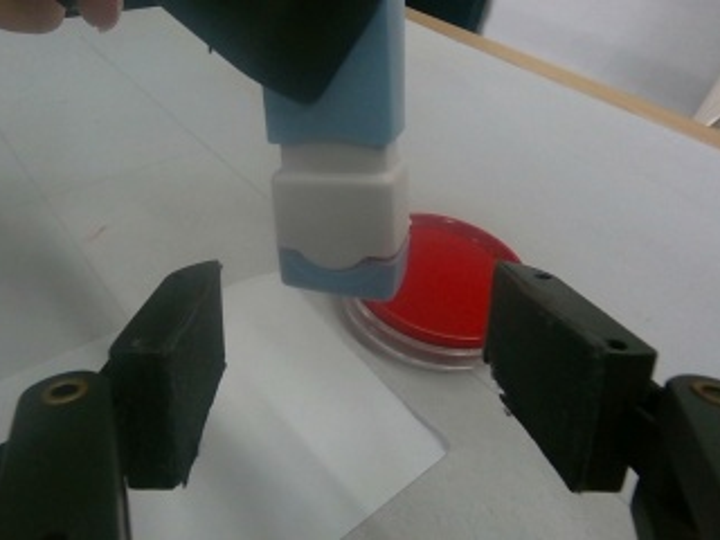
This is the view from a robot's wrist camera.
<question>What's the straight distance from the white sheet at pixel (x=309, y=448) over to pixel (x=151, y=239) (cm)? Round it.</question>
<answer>12 centimetres</answer>
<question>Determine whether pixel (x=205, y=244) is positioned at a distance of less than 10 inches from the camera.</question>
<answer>Yes</answer>
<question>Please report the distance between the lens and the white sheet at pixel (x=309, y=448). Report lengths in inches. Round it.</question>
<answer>6 inches</answer>
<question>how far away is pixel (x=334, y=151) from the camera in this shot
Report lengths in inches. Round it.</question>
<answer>3 inches</answer>
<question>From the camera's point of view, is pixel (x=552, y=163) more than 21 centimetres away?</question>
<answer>Yes</answer>
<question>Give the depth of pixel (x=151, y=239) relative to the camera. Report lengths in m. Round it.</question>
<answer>0.21 metres</answer>
